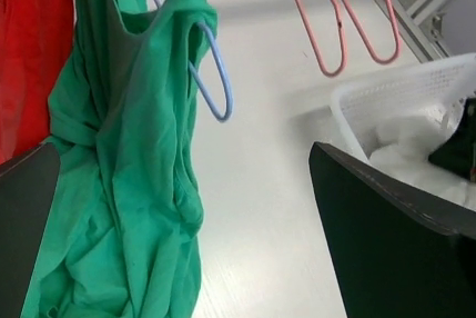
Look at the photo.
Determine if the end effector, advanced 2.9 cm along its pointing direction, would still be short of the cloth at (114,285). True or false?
True.
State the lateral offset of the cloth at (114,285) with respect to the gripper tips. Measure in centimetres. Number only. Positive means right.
-7.1
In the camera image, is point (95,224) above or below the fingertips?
Below.
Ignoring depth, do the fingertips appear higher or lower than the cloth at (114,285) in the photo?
Higher.
